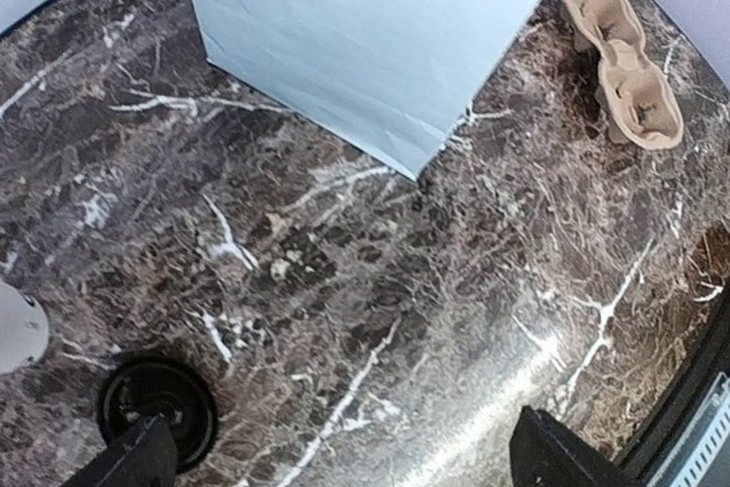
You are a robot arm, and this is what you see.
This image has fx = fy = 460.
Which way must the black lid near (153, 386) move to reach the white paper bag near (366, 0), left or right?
Right
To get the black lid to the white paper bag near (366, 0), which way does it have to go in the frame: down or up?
Up
